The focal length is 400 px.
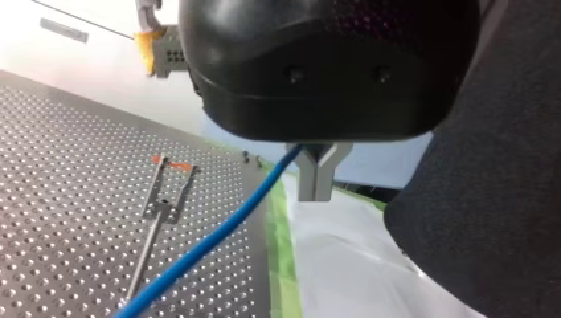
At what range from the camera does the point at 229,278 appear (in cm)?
48.5

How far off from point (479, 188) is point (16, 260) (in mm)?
693

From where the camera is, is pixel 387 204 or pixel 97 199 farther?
pixel 387 204

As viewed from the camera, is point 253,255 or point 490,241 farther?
point 490,241

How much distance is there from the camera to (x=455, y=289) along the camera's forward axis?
28.86 inches

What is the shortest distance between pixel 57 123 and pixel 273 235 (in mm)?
377

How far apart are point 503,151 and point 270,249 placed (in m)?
0.434

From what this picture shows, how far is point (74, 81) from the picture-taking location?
1146 mm

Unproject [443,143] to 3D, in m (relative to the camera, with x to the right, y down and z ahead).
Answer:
(0.318, -0.056, 0.807)

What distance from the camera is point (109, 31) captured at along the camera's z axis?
110.4cm

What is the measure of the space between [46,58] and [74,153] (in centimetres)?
69.7

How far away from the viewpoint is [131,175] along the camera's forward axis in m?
0.592

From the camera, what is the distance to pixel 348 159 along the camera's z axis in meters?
0.965

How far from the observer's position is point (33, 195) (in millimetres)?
469

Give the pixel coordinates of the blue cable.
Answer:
(212, 241)

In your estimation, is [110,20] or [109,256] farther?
[110,20]

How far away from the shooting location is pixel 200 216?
1.876 ft

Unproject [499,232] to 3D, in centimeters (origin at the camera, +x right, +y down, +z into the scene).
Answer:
(36.6, 10.4, 68.9)
